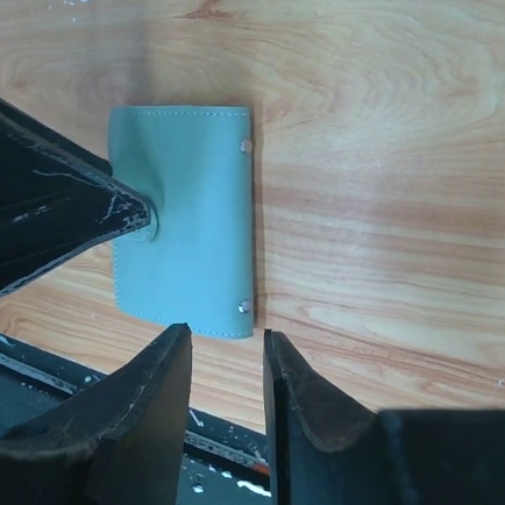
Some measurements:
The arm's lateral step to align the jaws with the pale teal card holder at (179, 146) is 0.024 meters left.
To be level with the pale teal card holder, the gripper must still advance 0.105 meters.
